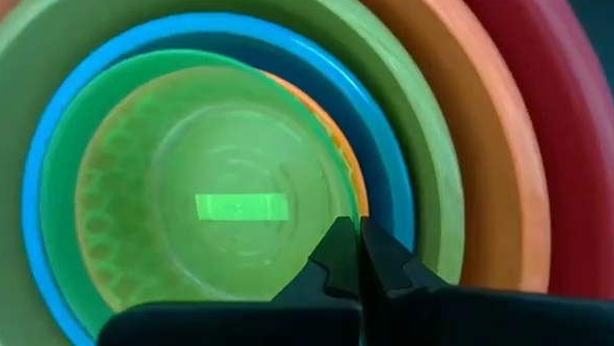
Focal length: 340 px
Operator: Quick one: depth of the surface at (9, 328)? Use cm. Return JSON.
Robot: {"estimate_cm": 13.8}
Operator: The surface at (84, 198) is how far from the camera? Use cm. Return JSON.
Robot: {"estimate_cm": 13.7}
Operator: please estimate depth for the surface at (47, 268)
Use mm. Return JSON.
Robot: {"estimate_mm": 133}
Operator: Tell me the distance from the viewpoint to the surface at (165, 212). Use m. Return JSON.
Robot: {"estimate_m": 0.148}
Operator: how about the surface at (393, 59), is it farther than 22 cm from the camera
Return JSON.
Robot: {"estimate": false}
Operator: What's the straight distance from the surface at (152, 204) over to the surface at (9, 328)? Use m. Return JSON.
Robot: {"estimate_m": 0.075}
